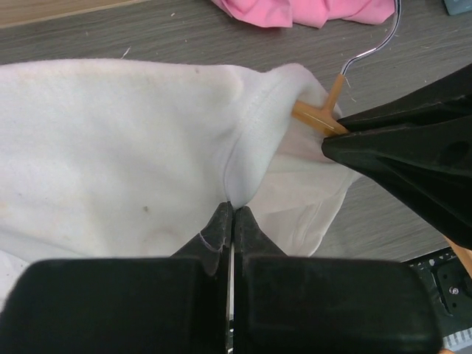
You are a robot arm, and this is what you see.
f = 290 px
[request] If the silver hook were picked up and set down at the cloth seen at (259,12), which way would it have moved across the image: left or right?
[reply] left
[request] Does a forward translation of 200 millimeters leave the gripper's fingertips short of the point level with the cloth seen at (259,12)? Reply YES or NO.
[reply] YES
